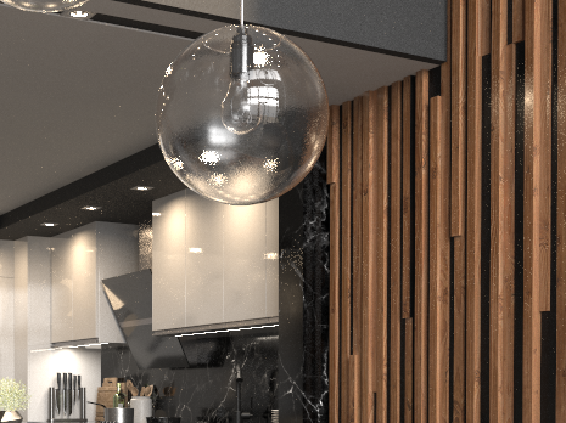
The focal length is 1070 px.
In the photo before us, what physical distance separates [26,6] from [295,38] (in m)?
2.75

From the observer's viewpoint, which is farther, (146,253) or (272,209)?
(146,253)

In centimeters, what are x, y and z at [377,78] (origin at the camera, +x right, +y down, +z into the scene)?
(38, -53, 459)

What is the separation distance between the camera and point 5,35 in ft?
13.0

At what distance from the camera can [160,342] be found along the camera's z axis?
6876 mm

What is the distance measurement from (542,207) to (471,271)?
0.38 m

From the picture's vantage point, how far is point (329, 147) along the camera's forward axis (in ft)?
16.3

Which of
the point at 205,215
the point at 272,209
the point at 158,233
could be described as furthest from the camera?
the point at 158,233

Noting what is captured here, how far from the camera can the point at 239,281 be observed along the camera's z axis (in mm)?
5690

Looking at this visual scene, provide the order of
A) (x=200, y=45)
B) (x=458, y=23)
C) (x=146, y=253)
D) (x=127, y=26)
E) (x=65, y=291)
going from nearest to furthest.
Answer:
(x=200, y=45)
(x=127, y=26)
(x=458, y=23)
(x=146, y=253)
(x=65, y=291)

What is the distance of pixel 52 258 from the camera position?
314 inches

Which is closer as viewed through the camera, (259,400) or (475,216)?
(475,216)

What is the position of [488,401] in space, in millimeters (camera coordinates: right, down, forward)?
(769, 709, 3990)

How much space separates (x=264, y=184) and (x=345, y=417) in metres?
3.38

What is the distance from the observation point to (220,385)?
21.6ft

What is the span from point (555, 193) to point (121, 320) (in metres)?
4.01

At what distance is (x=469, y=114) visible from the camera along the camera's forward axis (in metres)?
4.23

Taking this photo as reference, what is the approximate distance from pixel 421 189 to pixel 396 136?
0.30 m

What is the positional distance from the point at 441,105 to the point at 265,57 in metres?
3.04

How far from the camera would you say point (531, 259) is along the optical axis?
3.85 m

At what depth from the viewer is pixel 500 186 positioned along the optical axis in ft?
13.3

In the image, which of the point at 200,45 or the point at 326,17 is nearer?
the point at 200,45

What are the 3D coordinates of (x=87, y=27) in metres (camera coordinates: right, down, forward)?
(-0.70, -0.64, 3.91)
